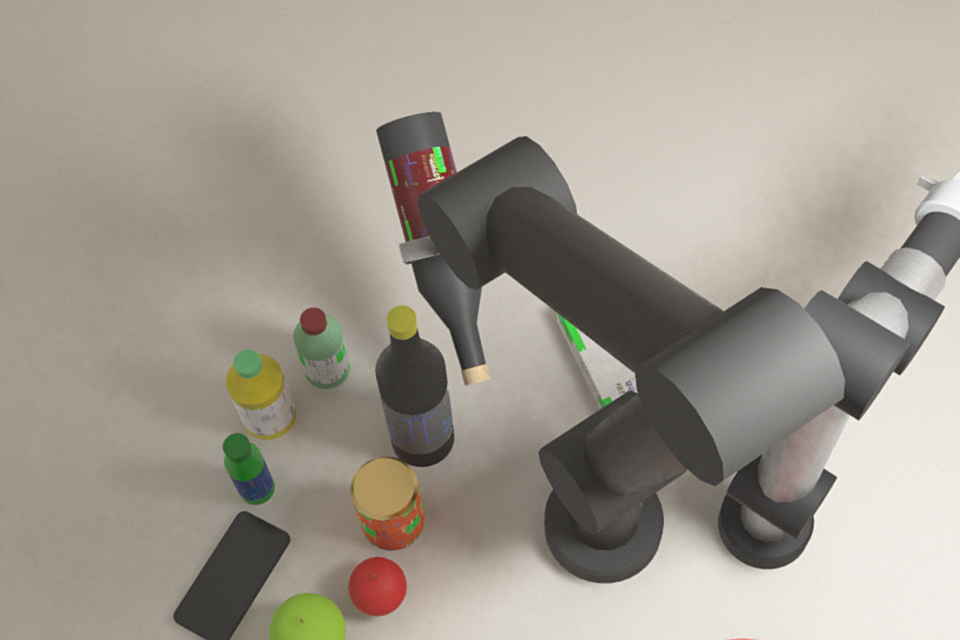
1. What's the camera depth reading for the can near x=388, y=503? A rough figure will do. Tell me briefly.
Depth: 1.5 m.
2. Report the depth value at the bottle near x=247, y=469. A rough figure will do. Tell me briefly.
Somewhere near 1.5 m.
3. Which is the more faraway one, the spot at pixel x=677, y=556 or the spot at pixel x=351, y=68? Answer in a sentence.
The spot at pixel x=351, y=68 sits farther back.
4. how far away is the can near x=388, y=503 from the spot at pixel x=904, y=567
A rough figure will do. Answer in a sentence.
It comes to 0.6 m.
